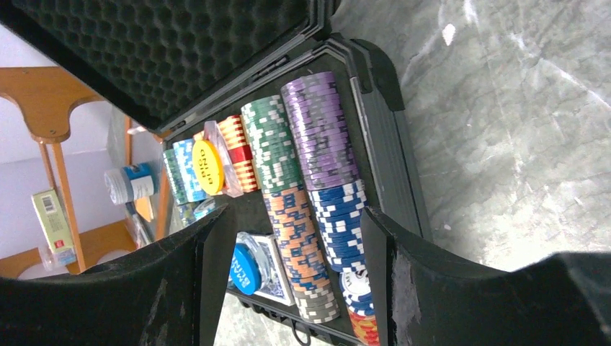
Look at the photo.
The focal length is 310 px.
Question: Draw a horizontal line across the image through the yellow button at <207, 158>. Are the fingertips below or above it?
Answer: below

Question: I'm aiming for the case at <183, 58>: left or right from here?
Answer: left

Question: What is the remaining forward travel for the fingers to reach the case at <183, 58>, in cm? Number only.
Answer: 18.0

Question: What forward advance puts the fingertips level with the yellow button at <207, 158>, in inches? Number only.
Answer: 4.1

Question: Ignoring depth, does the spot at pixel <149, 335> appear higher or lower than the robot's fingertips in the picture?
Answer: lower

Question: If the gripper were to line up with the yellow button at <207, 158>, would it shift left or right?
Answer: left

